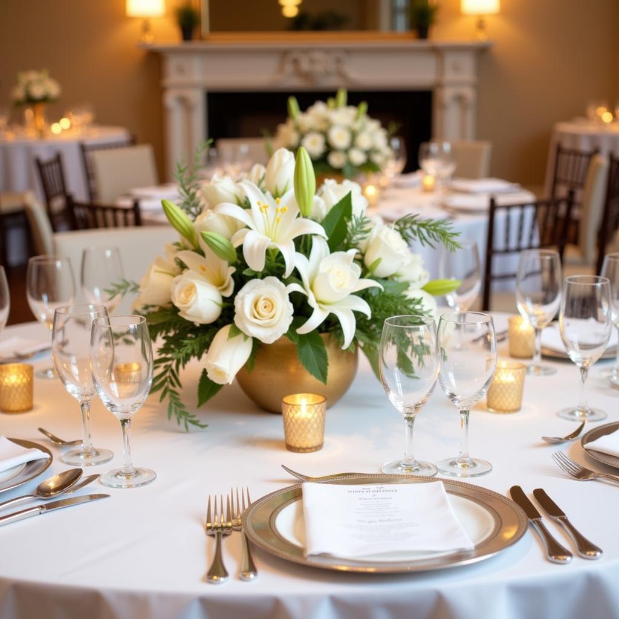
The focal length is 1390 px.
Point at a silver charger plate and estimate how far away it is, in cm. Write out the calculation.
Location: (463, 497)
Edge pixels: (245, 529), (527, 524)
Apparent size = √((527 - 245)² + (529 - 524)²) = 282 px
True size ≈ 33.5 cm
Distance = focal length × true size / apparent size = 1390 × 33.5 / 282 = 165.1 cm
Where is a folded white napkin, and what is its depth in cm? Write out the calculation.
Location: (379, 520)
Edge pixels: (304, 517), (461, 525)
Apparent size = √((461 - 304)² + (525 - 517)²) = 157 px
True size ≈ 18.7 cm
Distance = focal length × true size / apparent size = 1390 × 18.7 / 157 = 165.6 cm
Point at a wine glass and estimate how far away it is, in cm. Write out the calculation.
Location: (123, 384)
Edge pixels: (119, 315), (129, 486)
Apparent size = √((129 - 119)² + (486 - 315)²) = 171 px
True size ≈ 21.9 cm
Distance = focal length × true size / apparent size = 1390 × 21.9 / 171 = 178.0 cm
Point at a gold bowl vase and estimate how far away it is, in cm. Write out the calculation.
Location: (293, 375)
Edge pixels: (239, 381), (356, 366)
Apparent size = √((356 - 239)² + (381 - 366)²) = 118 px
True size ≈ 17.3 cm
Distance = focal length × true size / apparent size = 1390 × 17.3 / 118 = 203.8 cm
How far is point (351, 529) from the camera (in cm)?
163.0
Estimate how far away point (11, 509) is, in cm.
174.6
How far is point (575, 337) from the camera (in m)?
2.01
